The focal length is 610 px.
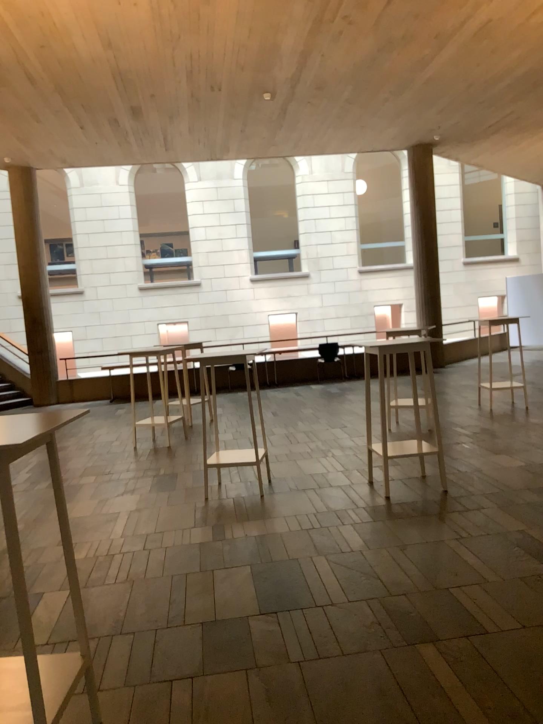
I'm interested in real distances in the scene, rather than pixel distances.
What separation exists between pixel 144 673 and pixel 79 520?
2.24m

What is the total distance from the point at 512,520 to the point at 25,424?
10.3 feet

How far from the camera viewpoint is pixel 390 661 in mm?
2490

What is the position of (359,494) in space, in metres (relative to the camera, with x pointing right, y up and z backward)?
(0.67, -1.04, -4.67)

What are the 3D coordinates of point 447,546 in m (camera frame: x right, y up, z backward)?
(1.03, -1.10, -3.59)

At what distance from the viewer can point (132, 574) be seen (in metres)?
3.57

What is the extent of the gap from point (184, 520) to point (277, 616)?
5.44ft

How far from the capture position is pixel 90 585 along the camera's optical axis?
3.46m

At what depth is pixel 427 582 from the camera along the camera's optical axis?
3146 millimetres

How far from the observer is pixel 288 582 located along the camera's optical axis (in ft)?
10.8

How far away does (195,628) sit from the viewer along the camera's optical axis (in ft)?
9.47

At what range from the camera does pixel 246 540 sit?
13.0 feet

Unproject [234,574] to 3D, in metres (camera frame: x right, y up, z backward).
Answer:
(-0.22, -1.22, -3.45)

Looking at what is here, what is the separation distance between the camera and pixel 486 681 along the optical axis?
232 centimetres

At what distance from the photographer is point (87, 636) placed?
2855 mm
